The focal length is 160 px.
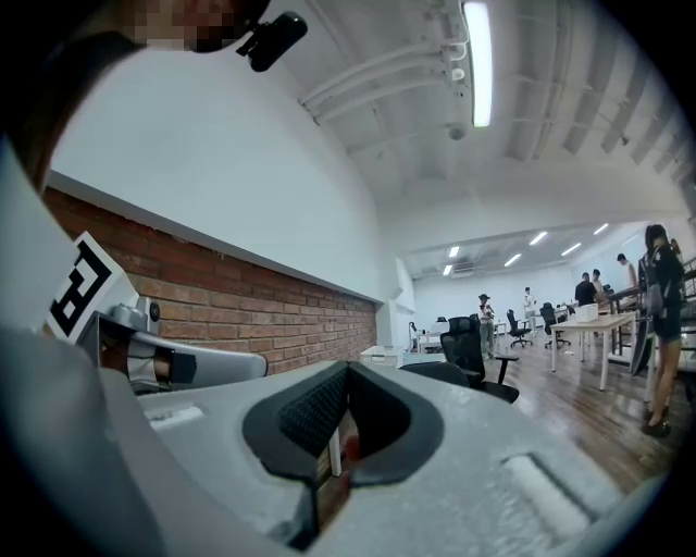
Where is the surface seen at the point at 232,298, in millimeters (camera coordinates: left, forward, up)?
(472, 565, -77)

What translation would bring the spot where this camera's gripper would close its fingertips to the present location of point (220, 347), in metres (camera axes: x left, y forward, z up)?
(0.476, 0.378, -0.199)

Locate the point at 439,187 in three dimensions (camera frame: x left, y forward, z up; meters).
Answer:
(-1.421, 2.236, 1.470)

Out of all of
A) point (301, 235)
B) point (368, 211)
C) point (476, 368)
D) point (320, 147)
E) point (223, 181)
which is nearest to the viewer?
point (223, 181)

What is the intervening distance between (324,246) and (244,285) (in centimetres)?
54.2

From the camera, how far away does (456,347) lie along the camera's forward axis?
1417 millimetres

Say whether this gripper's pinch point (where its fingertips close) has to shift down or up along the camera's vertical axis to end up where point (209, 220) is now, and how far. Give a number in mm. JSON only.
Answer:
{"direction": "up", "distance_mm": 240}

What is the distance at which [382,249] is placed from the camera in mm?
2412

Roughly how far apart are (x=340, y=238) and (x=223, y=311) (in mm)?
939

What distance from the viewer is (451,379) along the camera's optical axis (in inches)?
27.55

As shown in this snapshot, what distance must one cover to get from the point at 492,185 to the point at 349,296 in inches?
110.17

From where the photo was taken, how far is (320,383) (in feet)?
0.264

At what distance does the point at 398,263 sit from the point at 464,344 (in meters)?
1.397

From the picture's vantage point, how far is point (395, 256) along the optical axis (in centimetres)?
231.6

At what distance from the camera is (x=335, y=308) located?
1274 mm

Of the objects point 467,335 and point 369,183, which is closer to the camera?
point 467,335

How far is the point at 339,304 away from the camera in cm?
134.3

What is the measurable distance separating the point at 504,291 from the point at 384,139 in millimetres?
5705

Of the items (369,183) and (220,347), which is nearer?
(220,347)

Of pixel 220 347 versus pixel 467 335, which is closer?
pixel 220 347

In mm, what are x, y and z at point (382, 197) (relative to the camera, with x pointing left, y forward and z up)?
(-520, 2545, 1369)

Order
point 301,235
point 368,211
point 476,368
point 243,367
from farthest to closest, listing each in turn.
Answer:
point 368,211 → point 476,368 → point 301,235 → point 243,367

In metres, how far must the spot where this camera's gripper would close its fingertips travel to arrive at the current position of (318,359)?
1.013

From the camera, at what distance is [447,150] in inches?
69.80

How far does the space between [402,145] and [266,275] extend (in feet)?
7.514

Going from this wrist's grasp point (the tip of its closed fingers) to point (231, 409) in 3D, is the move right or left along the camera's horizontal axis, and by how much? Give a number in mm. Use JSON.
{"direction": "left", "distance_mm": 36}

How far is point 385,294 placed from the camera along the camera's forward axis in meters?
2.193
